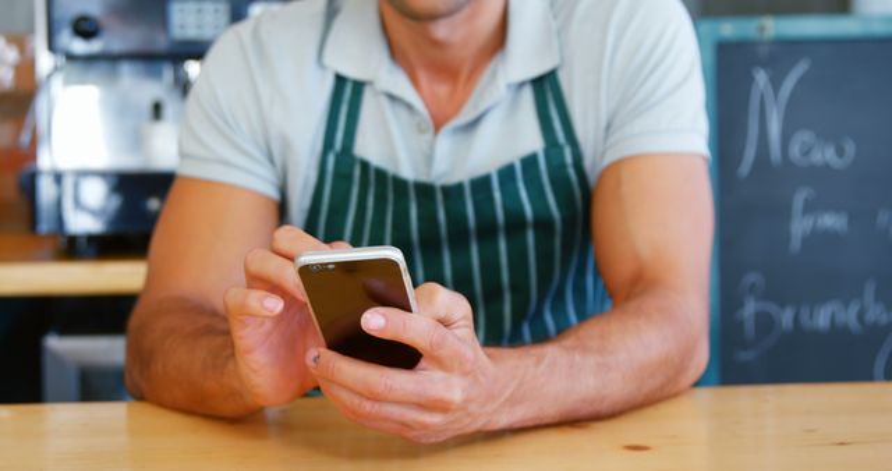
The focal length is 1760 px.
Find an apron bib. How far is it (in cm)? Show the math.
Position in the image: (474, 225)
Endpoints: (321, 163), (602, 283)
Span in pixels = sqrt((602 - 321)^2 + (283 - 163)^2) = 306 px
Real span: about 32.2 cm
Distance from the camera = focal length * real span / span in pixels = 1760 * 32.2 / 306 = 185.2 cm
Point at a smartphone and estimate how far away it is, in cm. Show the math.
Position in the image: (357, 296)
Endpoints: (328, 251), (404, 368)
Span in pixels = sqrt((404 - 328)^2 + (368 - 251)^2) = 140 px
Real span: about 10.0 cm
Distance from the camera = focal length * real span / span in pixels = 1760 * 10.0 / 140 = 125.7 cm
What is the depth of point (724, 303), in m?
2.499
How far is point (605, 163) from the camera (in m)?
1.761
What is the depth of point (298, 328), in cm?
141.1
